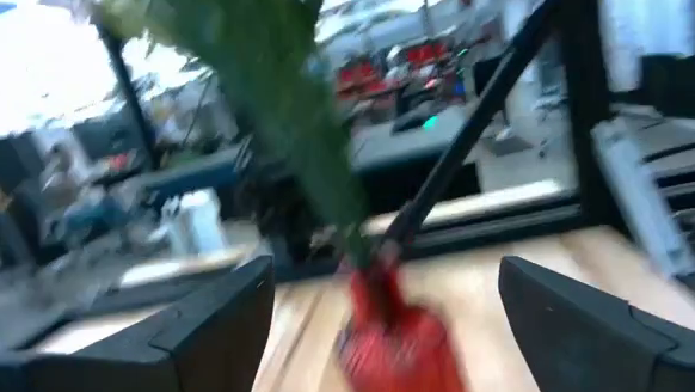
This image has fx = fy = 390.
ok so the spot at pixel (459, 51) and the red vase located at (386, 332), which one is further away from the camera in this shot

The spot at pixel (459, 51)

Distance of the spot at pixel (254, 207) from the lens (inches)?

About 17.8 inches

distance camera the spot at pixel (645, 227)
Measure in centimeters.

About 32.5 centimeters

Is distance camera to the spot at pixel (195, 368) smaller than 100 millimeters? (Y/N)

Y

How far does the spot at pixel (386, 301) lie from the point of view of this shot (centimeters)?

About 15.0 centimeters

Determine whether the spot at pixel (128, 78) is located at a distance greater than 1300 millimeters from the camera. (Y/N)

N

